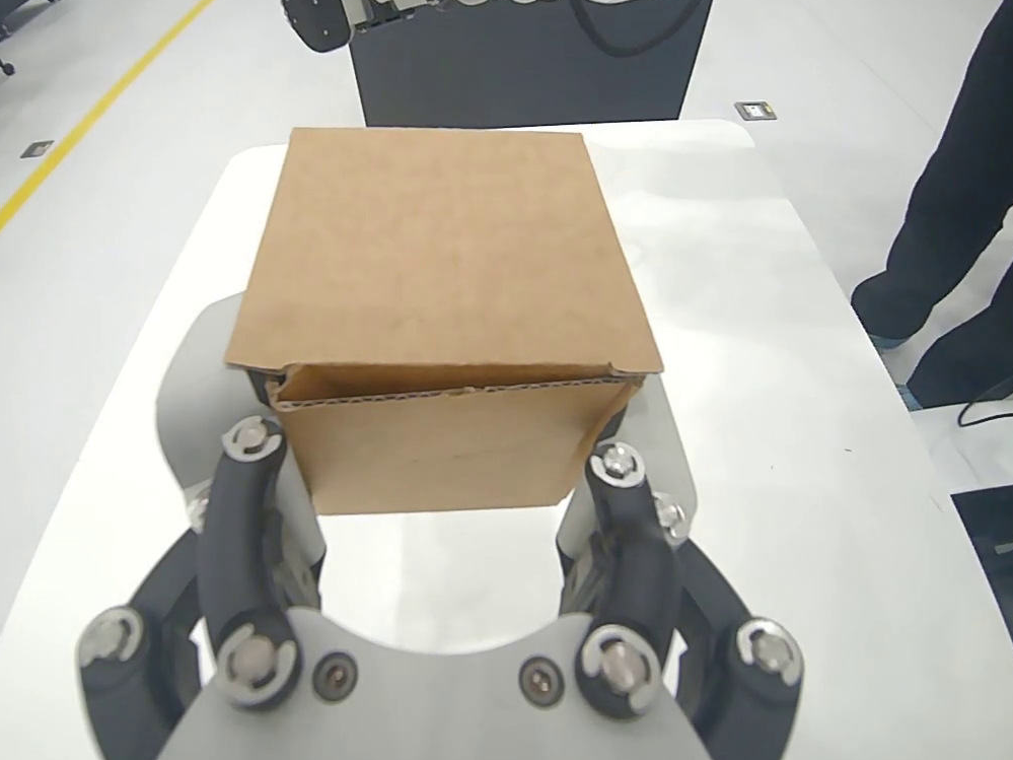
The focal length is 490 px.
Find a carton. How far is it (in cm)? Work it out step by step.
Position in the image: (430, 255)
Opposite edges: (235, 322), (648, 322)
Apparent span = 648 - 235 = 413 px
Real span ≈ 8.3 cm
Depth = focal length * real span / apparent span = 490 * 8.3 / 413 = 9.8 cm
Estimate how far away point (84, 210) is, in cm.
172.9
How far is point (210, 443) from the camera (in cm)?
9.2
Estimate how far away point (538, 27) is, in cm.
95.8
